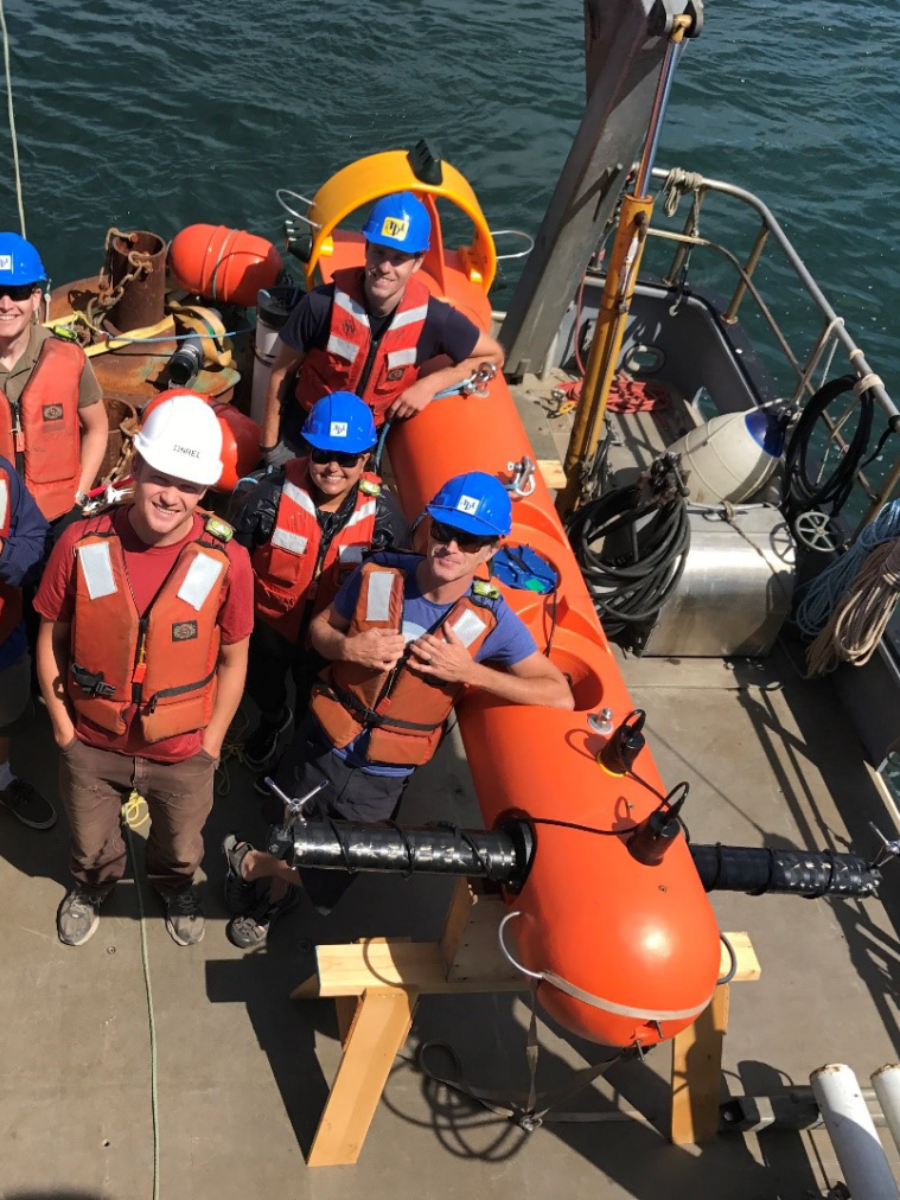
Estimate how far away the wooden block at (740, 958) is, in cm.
308.0
